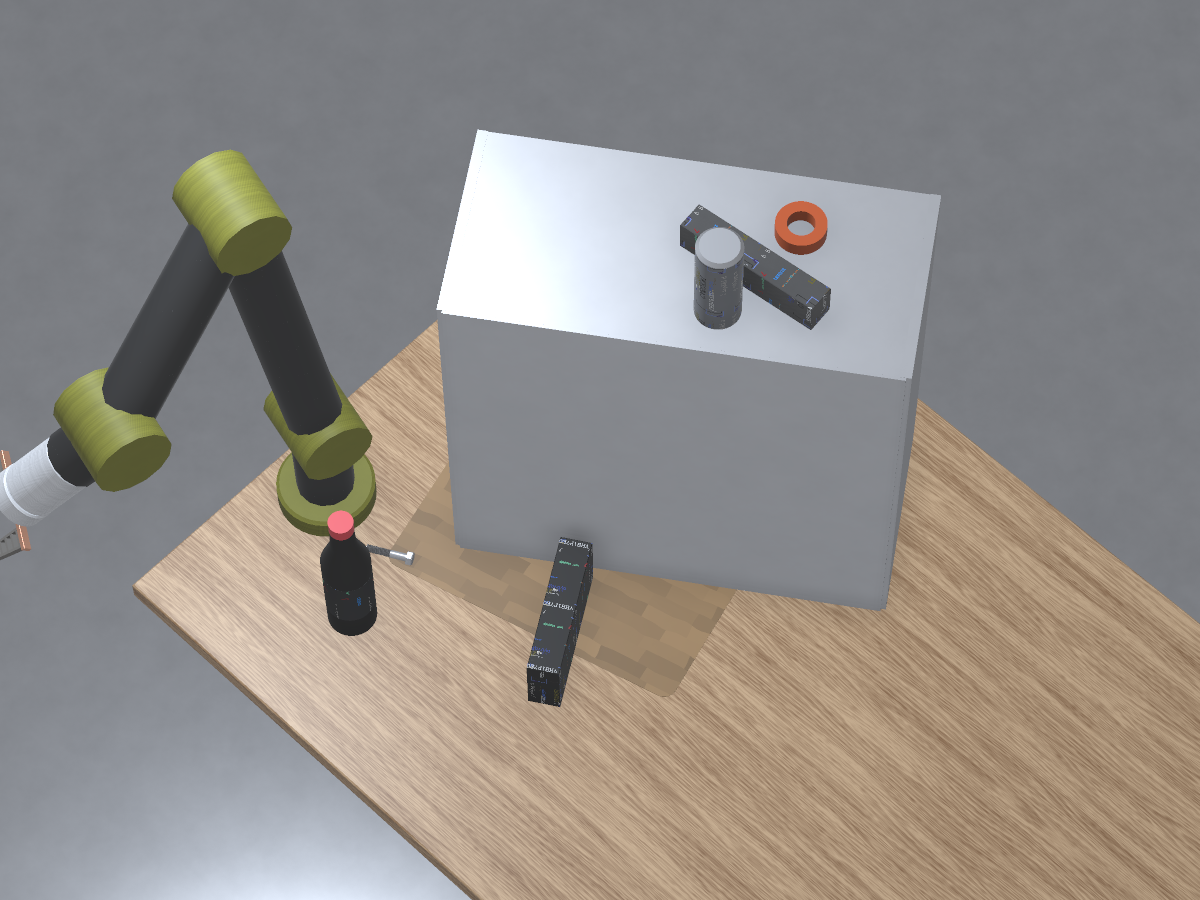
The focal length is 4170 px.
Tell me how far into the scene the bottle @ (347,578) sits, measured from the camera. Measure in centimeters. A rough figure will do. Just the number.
488

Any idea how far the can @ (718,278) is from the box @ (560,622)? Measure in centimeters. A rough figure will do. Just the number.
61

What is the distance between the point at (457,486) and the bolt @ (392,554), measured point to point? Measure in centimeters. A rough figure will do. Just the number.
17

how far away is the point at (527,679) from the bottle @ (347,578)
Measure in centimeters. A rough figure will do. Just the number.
24

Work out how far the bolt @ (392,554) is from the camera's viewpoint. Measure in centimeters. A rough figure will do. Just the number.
504

